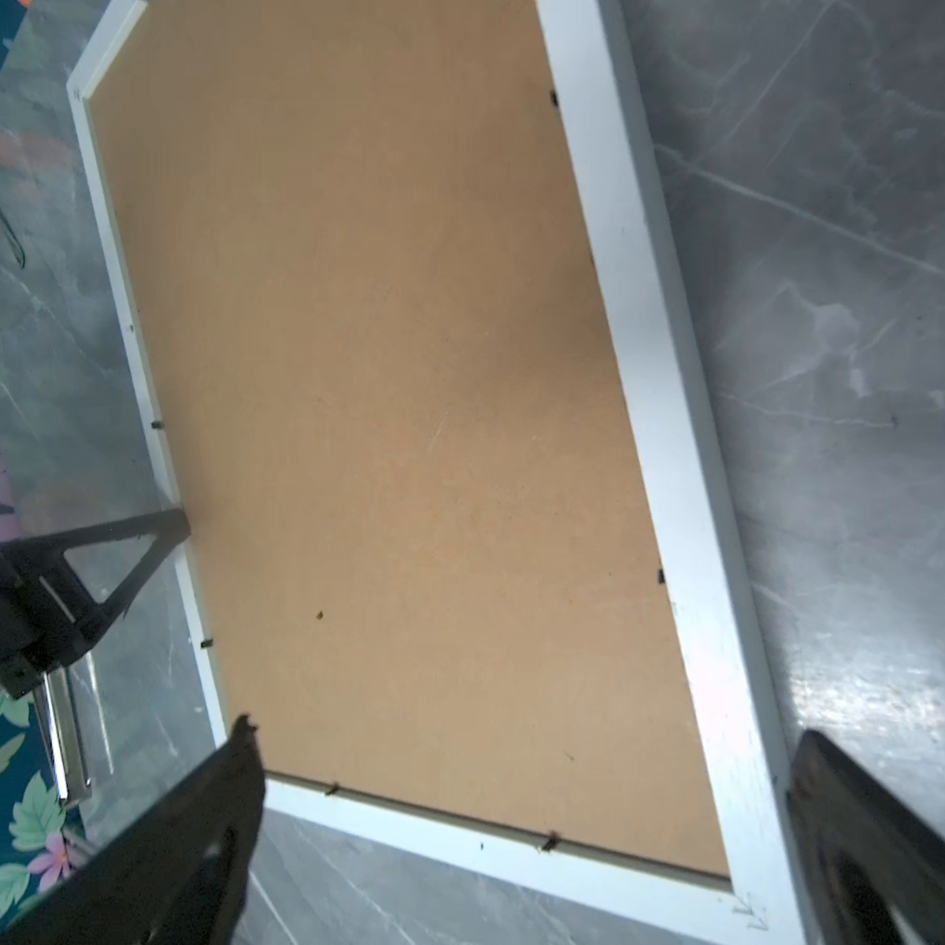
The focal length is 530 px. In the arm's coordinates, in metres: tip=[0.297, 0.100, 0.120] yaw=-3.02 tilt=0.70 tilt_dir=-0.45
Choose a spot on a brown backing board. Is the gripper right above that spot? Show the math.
Brown backing board: pixel (339, 172)
Spot straight below the gripper: (678, 602)
Offset right in the image ≈ -0.152 m
Offset up in the image ≈ 0.152 m
Image right, in the arm's axes = (cos(yaw), sin(yaw)) = (cos(-3.02), sin(-3.02)) = (-0.993, -0.121)
Image up, in the arm's axes = (-sin(yaw), cos(yaw)) = (0.121, -0.993)
Move = offset right * image right + offset up * image up = -0.152 * (-0.993, -0.121) + 0.152 * (0.121, -0.993) = (0.169, -0.133) m
Target = tip + move = (0.297, 0.100) + (0.169, -0.133) = (0.466, -0.033) m
Distance to move = sqrt(0.169^2 + (-0.133)^2) = 0.215 m
Lined up (within 0.02 m)? 0.215 >= 0.02, so no
